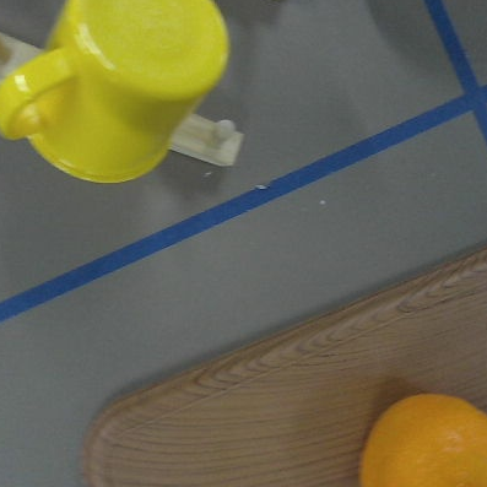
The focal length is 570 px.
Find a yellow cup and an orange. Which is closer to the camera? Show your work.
Yellow cup: at (136, 54), depth ≈ 20.5 cm
Orange: at (431, 440), depth ≈ 25.8 cm
Comparison: 20.5 < 25.8
Answer: yellow cup
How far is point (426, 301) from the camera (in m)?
0.307
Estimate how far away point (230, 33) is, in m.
0.321
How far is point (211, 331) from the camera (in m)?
0.311
